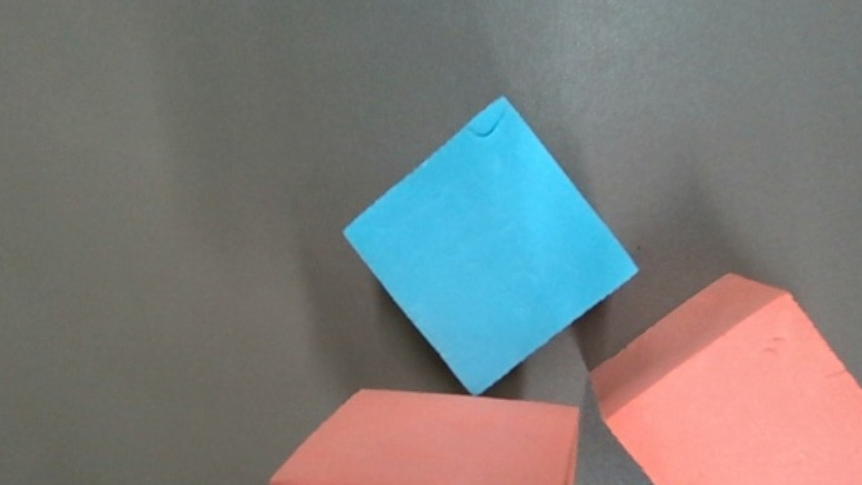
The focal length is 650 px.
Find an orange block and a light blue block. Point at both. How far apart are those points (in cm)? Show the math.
Orange block: pixel (730, 402), depth ≈ 17.7 cm
Light blue block: pixel (486, 245), depth ≈ 18.0 cm
Offset in the image plane ≈ 8.0 cm
Depth offset = 18.0 − 17.7 = 0.3 cm
Straight-line distance = √(offset in the image plane² + depth offset²) = √(8.0² + 0.3²) = 8.0 cm
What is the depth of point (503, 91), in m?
0.234
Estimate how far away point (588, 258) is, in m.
0.177
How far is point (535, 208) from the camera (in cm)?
17.7
